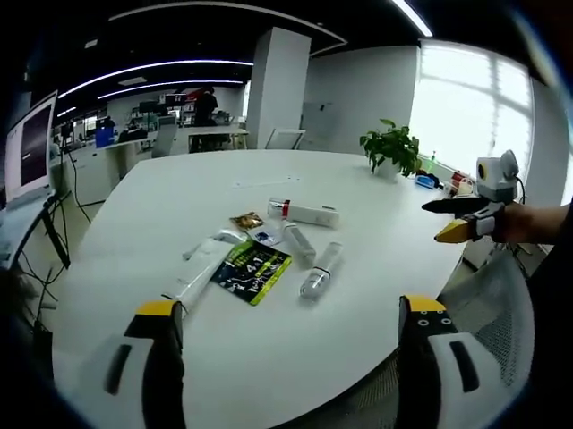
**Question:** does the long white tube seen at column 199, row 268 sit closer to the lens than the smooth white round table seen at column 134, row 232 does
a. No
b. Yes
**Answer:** b

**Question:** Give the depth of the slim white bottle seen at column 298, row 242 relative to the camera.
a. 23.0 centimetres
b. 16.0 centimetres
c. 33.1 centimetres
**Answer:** c

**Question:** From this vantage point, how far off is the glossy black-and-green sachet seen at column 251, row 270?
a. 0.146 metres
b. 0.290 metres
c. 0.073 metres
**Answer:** b

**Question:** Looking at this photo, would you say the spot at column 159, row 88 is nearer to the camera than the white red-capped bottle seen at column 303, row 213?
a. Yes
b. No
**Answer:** b

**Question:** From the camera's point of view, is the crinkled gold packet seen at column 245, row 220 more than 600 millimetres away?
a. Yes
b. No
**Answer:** b

